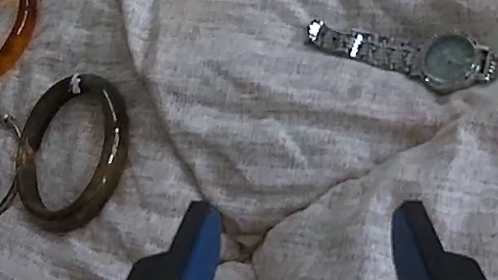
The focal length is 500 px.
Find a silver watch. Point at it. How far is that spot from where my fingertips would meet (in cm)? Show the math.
Where the fingertips would meet: at (310, 220), depth ≈ 12.9 cm
Silver watch: at (450, 62), depth ≈ 17.0 cm
Forward = object depth − fingertip depth = 17.0 − 12.9 = 4.1 cm
Right of the fingertips ≈ 4.9 cm
Down from the fingertips ≈ -4.4 cm
Straight-line distance = √(forward² + right² + down²) = √(4.1² + 4.9² + (-4.4)²) = 7.8 cm
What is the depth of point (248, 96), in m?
0.186
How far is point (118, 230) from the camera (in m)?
0.183
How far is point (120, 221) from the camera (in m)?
0.185
